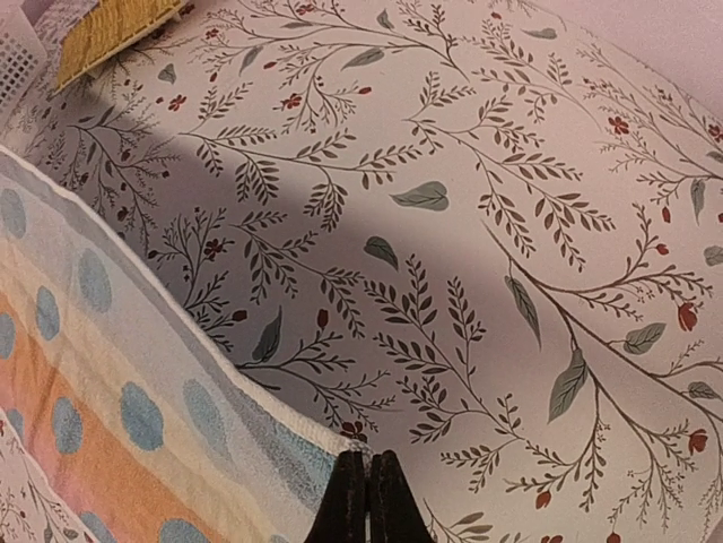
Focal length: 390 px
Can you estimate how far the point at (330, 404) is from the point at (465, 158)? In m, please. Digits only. 0.157
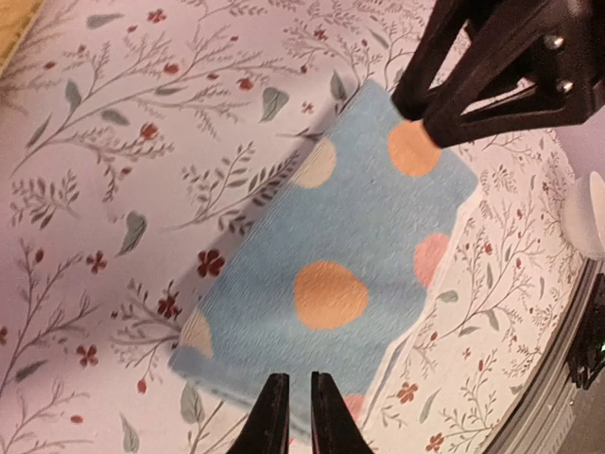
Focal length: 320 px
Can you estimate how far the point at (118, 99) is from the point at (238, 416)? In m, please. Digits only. 0.216
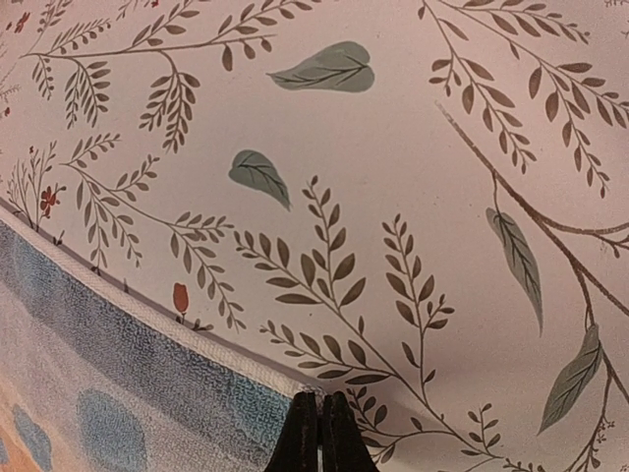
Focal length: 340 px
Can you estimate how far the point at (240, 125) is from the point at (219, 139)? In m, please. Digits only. 0.008
